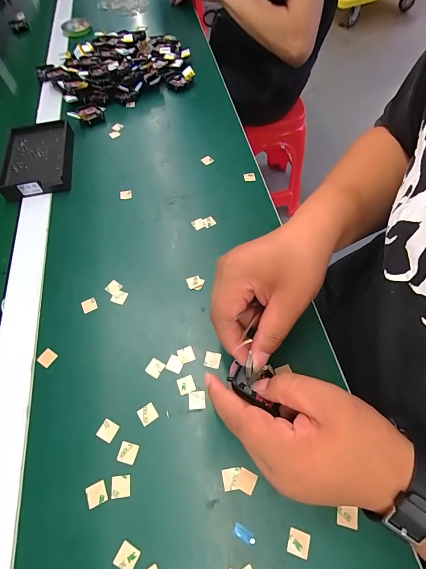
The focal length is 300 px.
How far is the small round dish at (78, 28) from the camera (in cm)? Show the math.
Endpoints: (60, 28), (92, 28)
Real span ≈ 7.1 cm
Span in pixels = 92 - 60 = 32 px
Distance from the camera = focal length * real span / span in pixels = 300 * 7.1 / 32 = 66.6 cm
